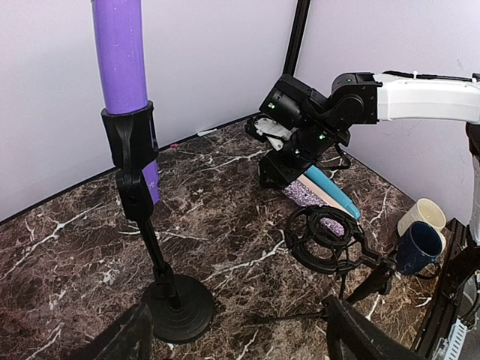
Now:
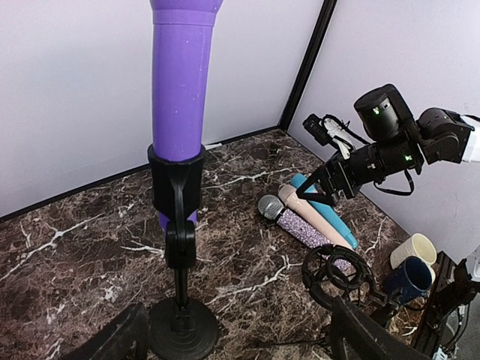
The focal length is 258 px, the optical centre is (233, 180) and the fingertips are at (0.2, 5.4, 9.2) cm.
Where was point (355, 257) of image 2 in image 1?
[342, 215]
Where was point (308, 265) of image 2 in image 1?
[290, 226]
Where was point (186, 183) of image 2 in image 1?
[132, 133]
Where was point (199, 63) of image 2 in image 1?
[128, 24]
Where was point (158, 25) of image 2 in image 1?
[94, 1]
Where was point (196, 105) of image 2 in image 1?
[132, 61]
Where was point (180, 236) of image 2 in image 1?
[127, 182]
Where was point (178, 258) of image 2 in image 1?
[131, 205]
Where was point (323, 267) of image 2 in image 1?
[305, 225]
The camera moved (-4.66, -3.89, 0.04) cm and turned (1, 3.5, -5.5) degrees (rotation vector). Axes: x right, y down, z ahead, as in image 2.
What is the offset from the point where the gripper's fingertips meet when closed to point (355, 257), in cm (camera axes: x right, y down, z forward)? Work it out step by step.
Same point in image 1: (342, 215)
Lens distortion: too large to triangulate
Depth ≈ 28.1 cm
Right of the camera ≈ 14.9 cm
Down from the camera ≈ 9.4 cm
From the fingertips = (right, down, depth) - fingertips = (14.9, 9.4, 28.1) - (0.2, 5.4, 9.2) = (14.7, 4.0, 18.9) cm
Between the fingers? no
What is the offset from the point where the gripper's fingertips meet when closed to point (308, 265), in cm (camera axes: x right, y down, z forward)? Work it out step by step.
Same point in image 1: (290, 226)
Lens distortion: too large to triangulate
Depth ≈ 28.9 cm
Right of the camera ≈ 9.0 cm
Down from the camera ≈ 10.2 cm
From the fingertips = (right, down, depth) - fingertips = (9.0, 10.2, 28.9) - (0.2, 5.4, 9.2) = (8.8, 4.8, 19.7) cm
Between the fingers? no
